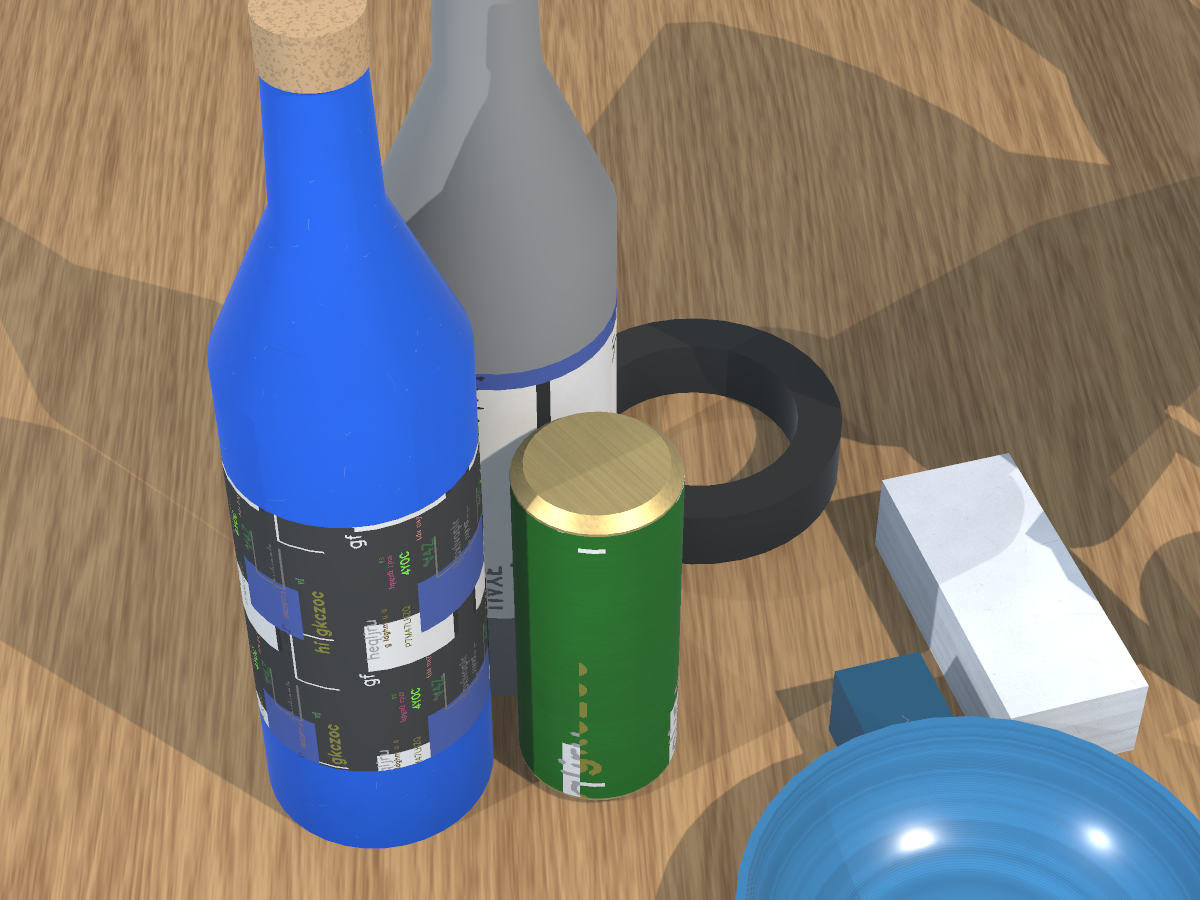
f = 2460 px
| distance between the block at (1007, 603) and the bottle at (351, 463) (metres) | 0.263 |
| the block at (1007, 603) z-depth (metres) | 0.838 |
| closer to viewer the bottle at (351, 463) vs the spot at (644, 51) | bottle at (351, 463) |
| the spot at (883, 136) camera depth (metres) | 1.083 |
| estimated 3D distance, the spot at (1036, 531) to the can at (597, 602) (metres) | 0.193 |
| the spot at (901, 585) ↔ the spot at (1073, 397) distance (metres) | 0.129 |
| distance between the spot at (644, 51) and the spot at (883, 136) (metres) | 0.123 |
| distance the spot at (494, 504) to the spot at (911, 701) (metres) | 0.153 |
